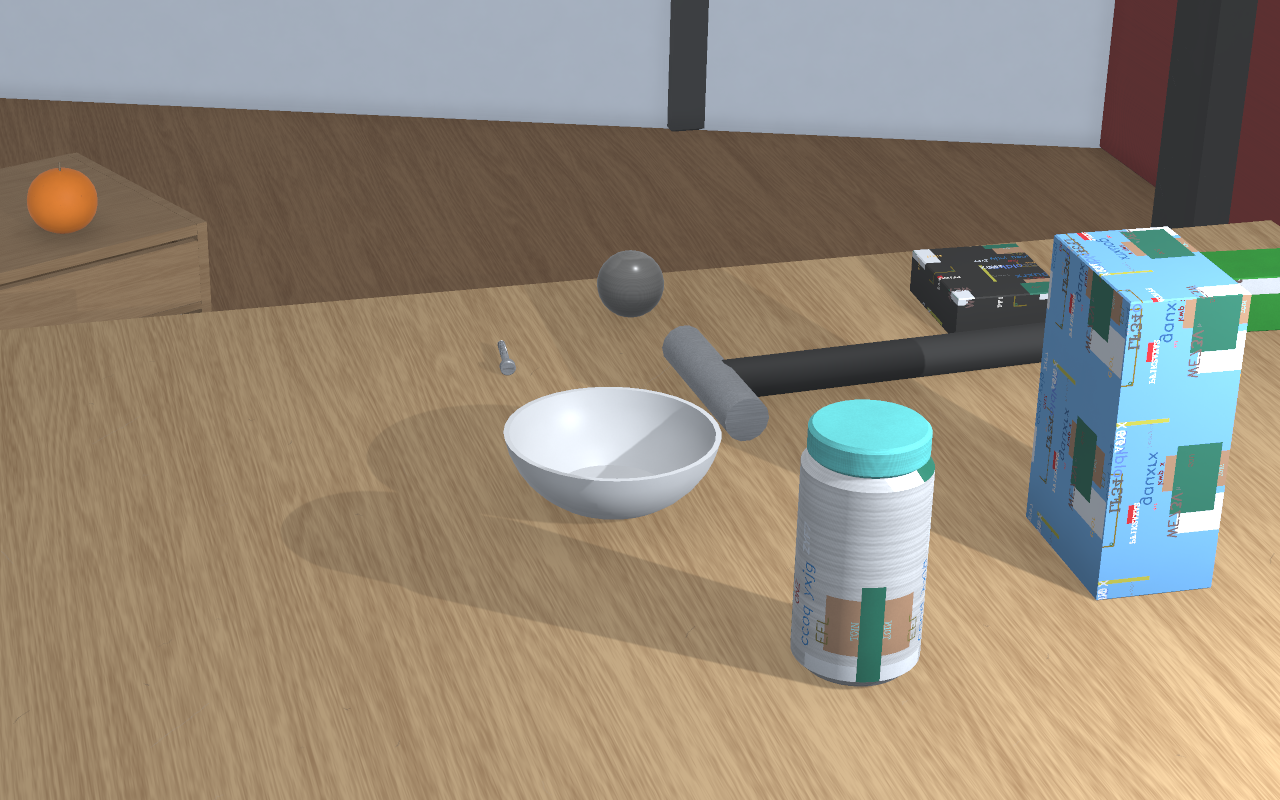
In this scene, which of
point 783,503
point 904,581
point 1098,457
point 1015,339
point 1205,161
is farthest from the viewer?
point 1205,161

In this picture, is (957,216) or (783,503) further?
(957,216)

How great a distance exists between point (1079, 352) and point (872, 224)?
3.15 metres

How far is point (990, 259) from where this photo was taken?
1.59 meters

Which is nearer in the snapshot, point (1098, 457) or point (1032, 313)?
point (1098, 457)

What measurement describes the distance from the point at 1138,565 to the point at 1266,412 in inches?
10.15

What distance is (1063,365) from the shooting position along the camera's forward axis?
1.26 meters

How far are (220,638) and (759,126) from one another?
370.3cm

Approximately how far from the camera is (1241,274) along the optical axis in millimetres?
1552

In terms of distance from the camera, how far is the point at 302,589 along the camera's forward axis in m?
1.23

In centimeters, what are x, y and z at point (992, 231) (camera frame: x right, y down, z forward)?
(62.7, -30.0, 434.3)

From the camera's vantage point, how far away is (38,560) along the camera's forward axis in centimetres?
125.4

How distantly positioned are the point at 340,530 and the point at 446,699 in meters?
0.18

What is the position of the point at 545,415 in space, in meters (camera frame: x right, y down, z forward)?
(-0.052, 0.009, 1.354)

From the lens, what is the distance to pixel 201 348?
1.50 metres

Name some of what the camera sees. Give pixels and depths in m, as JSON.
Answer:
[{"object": "bowl", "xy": [612, 449], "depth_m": 1.364}, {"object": "box", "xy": [980, 286], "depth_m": 1.545}]

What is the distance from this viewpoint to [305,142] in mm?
4696

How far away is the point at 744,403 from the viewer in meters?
1.39
